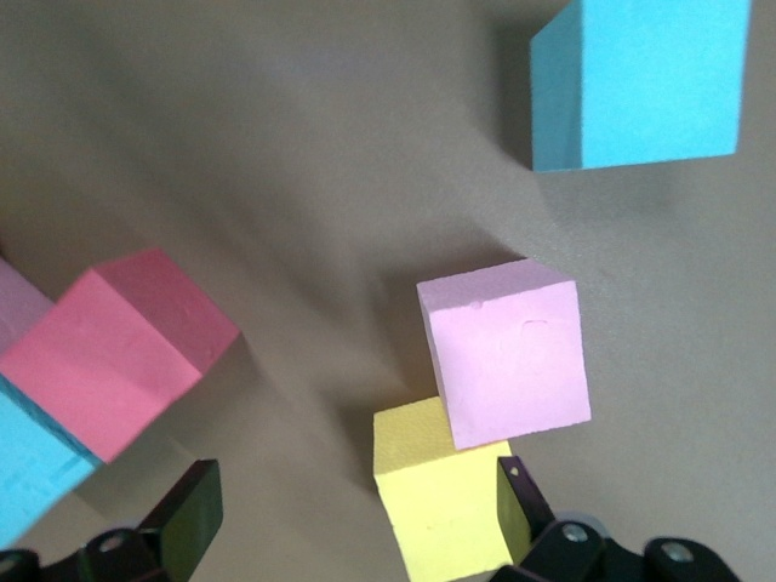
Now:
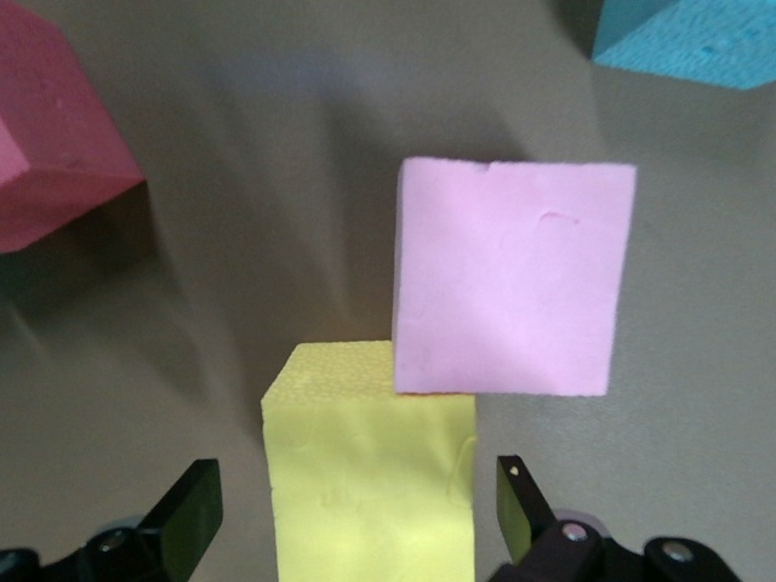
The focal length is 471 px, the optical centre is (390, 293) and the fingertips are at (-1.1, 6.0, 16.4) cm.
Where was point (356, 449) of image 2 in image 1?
[441, 490]
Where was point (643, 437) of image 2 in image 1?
[625, 434]
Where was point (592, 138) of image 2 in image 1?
[548, 222]
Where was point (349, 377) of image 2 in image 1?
[422, 440]
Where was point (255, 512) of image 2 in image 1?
[381, 540]
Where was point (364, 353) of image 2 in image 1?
[424, 413]
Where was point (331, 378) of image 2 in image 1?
[410, 444]
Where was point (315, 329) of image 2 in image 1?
[383, 395]
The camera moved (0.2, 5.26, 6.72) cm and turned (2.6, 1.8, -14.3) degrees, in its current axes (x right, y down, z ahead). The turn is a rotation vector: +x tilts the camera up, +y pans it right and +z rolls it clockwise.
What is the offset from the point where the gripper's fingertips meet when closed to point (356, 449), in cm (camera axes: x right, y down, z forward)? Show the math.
Match in image 1: (441, 490)
Lens distortion: small
Corrected for the turn = (441, 490) rotated by (-2.6, -1.8, 14.3) degrees = (373, 520)
Shift in y = 520 − 449 = 71 px
Pixels from centre = 520 − 293 = 227 px
Depth = (focal length × move down − pixels from centre × move ahead) ÷ shift = (471 × 5.26 − 227 × 6.72) ÷ 71 = (2477.46 − 1525.44) ÷ 71 = 952.02 ÷ 71 = 13.4 cm
Right of the camera = (x − centre x) × depth ÷ focal length = (356 − 390) × 13.4 ÷ 471 = -1.0 cm
Down from the camera = (y − centre y) × depth ÷ focal length = (449 − 293) × 13.4 ÷ 471 = 4.4 cm
Offset = (right, down, depth) − fingertips = (-1.0, 4.4, 13.4) − (-1.1, 6.0, 16.4) = (0.1, -1.6, -3.0) cm
Between the fingers? no
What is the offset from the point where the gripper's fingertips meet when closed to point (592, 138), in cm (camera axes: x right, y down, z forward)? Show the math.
Match in image 1: (548, 222)
Lens distortion: small
Corrected for the turn = (548, 222) rotated by (-2.6, -1.8, 14.3) degrees = (541, 283)
Shift in y = 283 − 138 = 145 px
Pixels from centre = 283 − 293 = -10 px
Depth = (focal length × move down − pixels from centre × move ahead) ÷ shift = (471 × 5.26 − (-10) × 6.72) ÷ 145 = (2477.46 − (-67.2)) ÷ 145 = 2544.66 ÷ 145 = 17.5 cm
Right of the camera = (x − centre x) × depth ÷ focal length = (592 − 390) × 17.5 ÷ 471 = 7.5 cm
Down from the camera = (y − centre y) × depth ÷ focal length = (138 − 293) × 17.5 ÷ 471 = -5.8 cm
Offset = (right, down, depth) − fingertips = (7.5, -5.8, 17.5) − (-1.1, 6.0, 16.4) = (8.6, -11.8, 1.1) cm
Between the fingers? no
